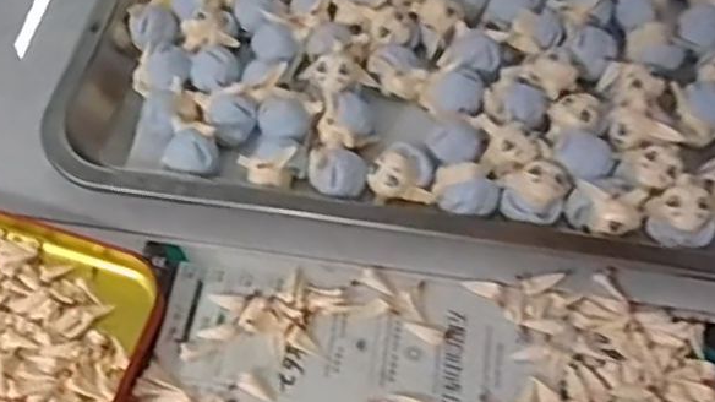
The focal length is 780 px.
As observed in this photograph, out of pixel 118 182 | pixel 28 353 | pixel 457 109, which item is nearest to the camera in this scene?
pixel 28 353

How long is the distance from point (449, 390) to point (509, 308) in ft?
0.142

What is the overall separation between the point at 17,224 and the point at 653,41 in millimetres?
304

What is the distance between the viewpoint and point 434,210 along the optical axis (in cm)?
34.1

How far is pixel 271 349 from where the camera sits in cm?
31.4

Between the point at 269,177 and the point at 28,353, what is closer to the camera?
the point at 28,353

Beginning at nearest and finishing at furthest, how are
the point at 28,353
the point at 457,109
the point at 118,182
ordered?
the point at 28,353, the point at 118,182, the point at 457,109

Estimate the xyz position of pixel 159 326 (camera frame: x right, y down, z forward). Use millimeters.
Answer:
(-83, 53, 318)

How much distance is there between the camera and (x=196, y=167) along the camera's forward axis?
0.344 metres

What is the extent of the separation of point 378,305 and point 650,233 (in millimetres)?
115

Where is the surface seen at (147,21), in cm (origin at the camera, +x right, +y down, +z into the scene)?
(-10.7, -9.0, 38.9)

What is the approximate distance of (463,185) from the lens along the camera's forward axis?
0.339 metres

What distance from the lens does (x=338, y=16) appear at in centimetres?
39.9

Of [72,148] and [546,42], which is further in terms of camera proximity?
[546,42]

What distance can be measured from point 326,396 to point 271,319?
0.126 feet

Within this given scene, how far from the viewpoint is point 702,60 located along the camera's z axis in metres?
0.405

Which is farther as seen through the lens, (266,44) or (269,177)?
(266,44)

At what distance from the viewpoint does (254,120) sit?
361 millimetres

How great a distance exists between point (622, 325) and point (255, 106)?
0.182m

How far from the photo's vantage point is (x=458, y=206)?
336mm

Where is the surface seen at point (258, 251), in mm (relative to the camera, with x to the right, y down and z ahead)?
(-44, 22, 341)

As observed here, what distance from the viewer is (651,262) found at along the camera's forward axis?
0.324 meters

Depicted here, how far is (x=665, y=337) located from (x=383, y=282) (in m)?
0.111
